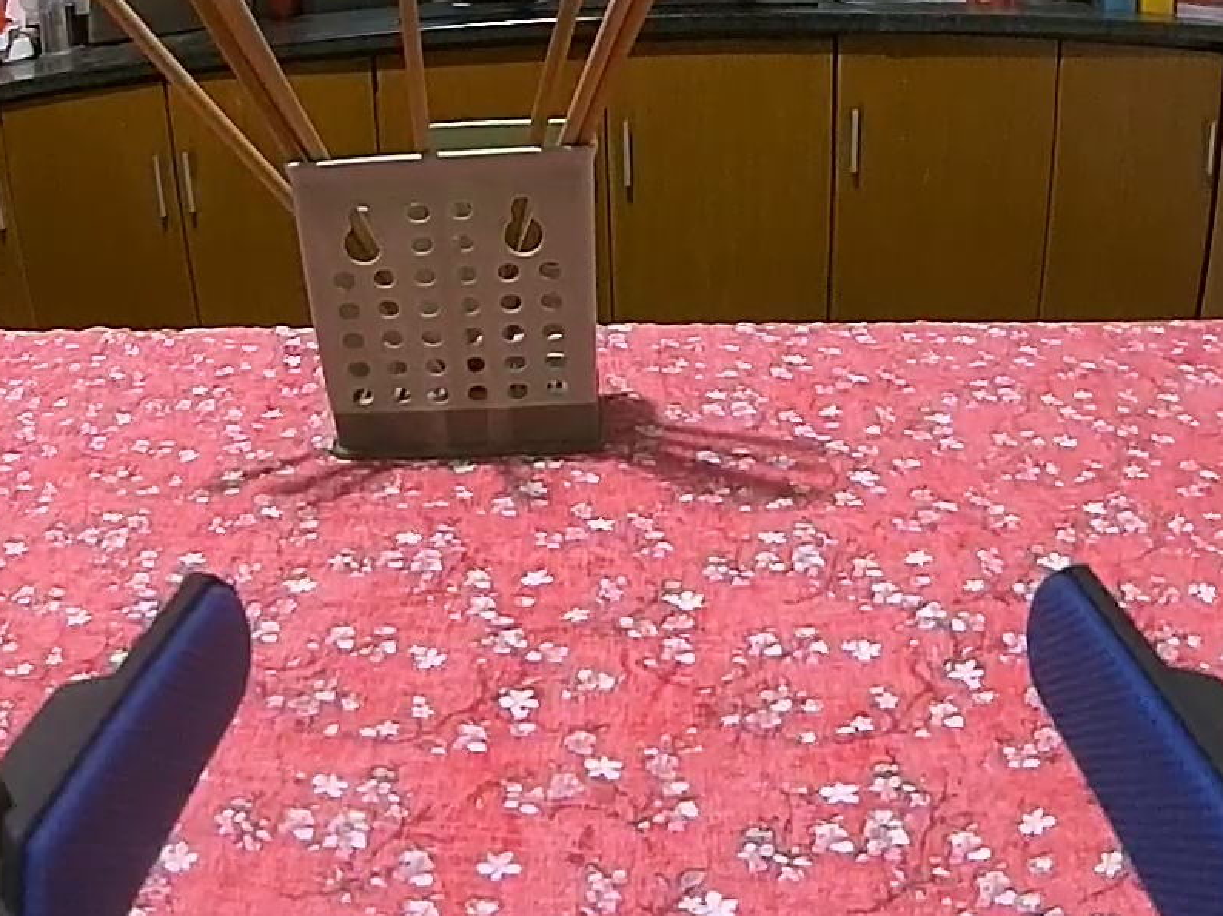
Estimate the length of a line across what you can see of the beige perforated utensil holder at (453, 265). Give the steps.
Actual size ≈ 12.8 cm
Edge pixels: (308, 295), (595, 284)
Apparent size = √((595 − 308)² + (295 − 284)²) = 287 px
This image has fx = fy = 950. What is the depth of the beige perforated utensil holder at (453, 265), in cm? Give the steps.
Depth = focal length × actual size ÷ apparent size = 950 × 12.8 ÷ 287 = 42.4 cm
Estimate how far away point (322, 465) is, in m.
0.427
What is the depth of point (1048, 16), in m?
1.500
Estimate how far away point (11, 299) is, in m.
1.558
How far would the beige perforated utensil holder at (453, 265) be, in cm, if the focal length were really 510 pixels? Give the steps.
Depth = focal length × actual size ÷ apparent size = 510 × 12.8 ÷ 287 = 22.7 cm
